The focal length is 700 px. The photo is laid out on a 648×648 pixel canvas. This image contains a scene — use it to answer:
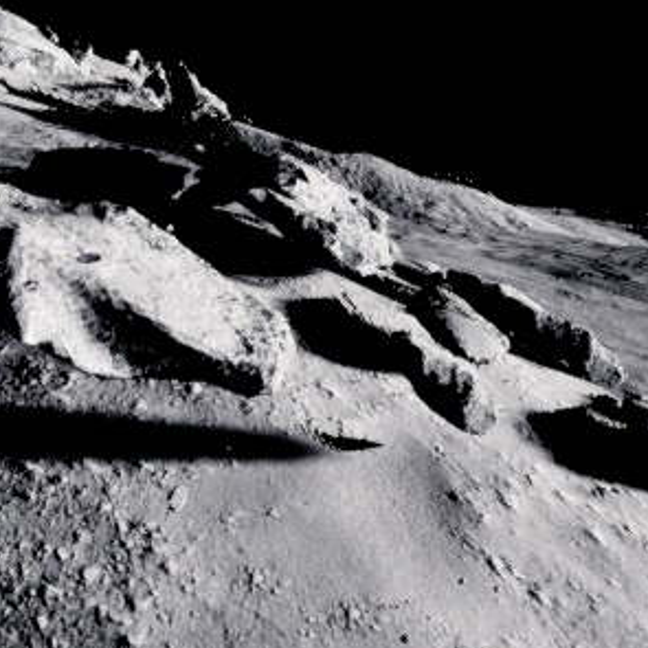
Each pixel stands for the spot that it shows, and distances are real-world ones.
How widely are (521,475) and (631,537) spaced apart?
0.58m

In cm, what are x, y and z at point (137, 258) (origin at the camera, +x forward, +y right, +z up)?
(229, -63, 22)

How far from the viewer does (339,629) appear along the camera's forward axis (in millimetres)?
2512

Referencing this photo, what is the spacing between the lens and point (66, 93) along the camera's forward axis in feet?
155

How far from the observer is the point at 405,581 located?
2.81 m

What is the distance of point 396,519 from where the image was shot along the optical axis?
3.20 metres

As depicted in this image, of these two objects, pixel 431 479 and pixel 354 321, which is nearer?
pixel 431 479

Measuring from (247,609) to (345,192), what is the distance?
506 centimetres

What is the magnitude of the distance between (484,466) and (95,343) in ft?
8.37

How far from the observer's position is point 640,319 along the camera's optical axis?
1004 centimetres

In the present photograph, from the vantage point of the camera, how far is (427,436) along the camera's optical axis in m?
4.11

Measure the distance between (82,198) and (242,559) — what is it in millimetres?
3713

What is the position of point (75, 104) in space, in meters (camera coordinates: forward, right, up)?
(45.50, -16.89, 14.85)

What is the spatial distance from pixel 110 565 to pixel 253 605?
0.55 metres

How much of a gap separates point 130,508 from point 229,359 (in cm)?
99

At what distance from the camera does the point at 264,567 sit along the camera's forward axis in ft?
8.88

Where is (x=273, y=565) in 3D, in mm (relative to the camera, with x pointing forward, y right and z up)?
(2727, -209, -933)

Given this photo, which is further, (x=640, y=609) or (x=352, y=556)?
(x=640, y=609)

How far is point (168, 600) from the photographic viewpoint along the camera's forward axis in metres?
2.46

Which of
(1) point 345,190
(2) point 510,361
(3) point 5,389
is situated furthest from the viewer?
(1) point 345,190

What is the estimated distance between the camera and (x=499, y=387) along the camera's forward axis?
5.28m

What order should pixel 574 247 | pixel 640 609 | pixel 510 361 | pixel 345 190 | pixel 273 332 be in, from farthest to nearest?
pixel 574 247
pixel 345 190
pixel 510 361
pixel 640 609
pixel 273 332
